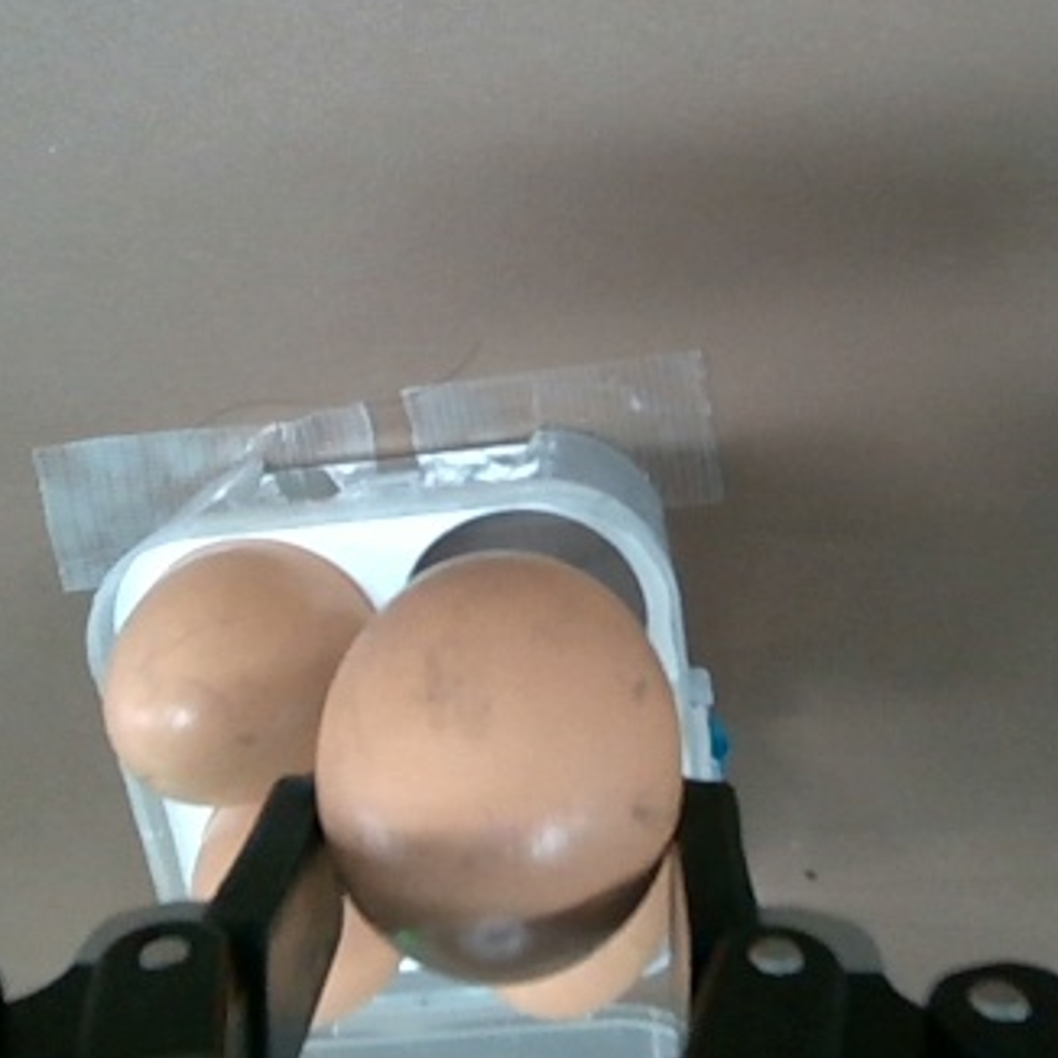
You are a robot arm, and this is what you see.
(1) How wide should I open the fingers to get around the egg located at x=501, y=780?
[A] 6.5 cm [B] 4.1 cm [C] 10.1 cm [D] 2.6 cm
Solution: [B]
